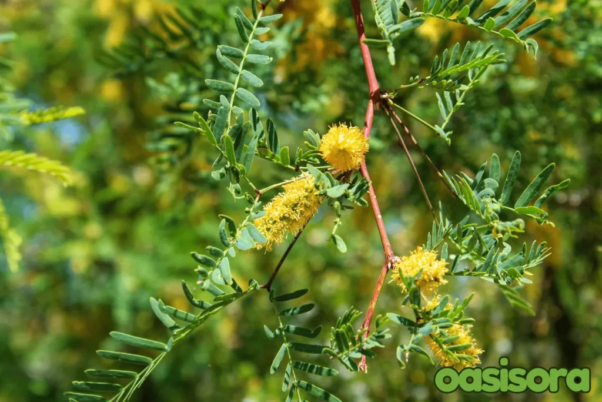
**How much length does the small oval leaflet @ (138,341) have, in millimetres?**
16 millimeters.

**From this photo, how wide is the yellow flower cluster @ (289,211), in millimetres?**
12 millimeters.

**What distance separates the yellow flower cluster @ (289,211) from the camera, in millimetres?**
227 millimeters.

